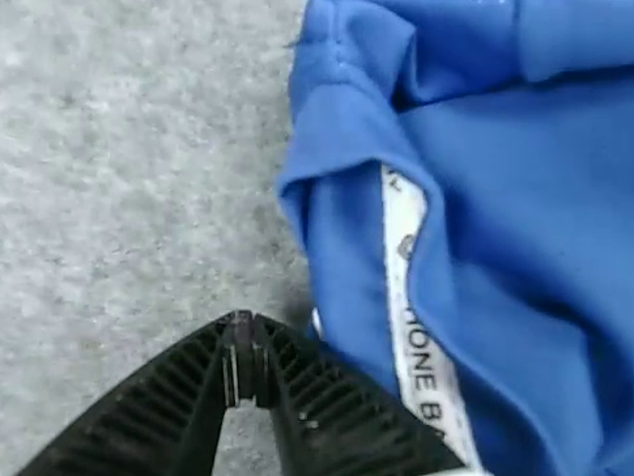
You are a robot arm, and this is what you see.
When you look at this picture and think about how far things are from the camera, which would you say is nearer, the surface at x=50, y=378 or the surface at x=611, y=306?
Answer: the surface at x=611, y=306
When you look at this picture and think about how far things are from the camera, which would you say is nearer, the surface at x=618, y=80 or the surface at x=424, y=347?
Answer: the surface at x=424, y=347
What depth would a depth sensor at the camera report for the surface at x=147, y=211? Say it as you would aloud.
Answer: sixteen centimetres
Please estimate how far the surface at x=50, y=378 lies from the surface at x=611, y=306. Say it as you would aloud.
Answer: fifteen centimetres
Measure how far the surface at x=424, y=347 and the surface at x=4, y=160 are from each other. Say it as you would aloud.
Answer: twelve centimetres
Could you check if the surface at x=4, y=160 is closer to the camera than 8 centimetres?
Answer: no
